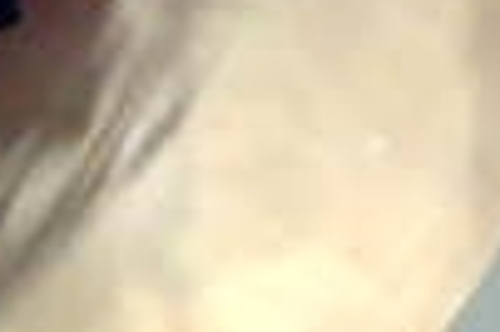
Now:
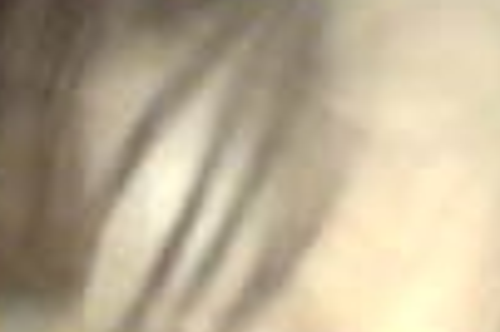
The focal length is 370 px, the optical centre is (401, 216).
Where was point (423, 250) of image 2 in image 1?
out of view
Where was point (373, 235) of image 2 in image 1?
out of view
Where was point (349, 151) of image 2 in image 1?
out of view
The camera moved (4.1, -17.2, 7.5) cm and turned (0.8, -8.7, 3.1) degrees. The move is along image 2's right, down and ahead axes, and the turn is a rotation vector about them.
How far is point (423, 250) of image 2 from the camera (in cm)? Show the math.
In image 1: out of view, so can't triangulate
Depth ≈ 10.2 cm
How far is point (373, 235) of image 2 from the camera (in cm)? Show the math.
In image 1: out of view, so can't triangulate
Depth ≈ 9.3 cm
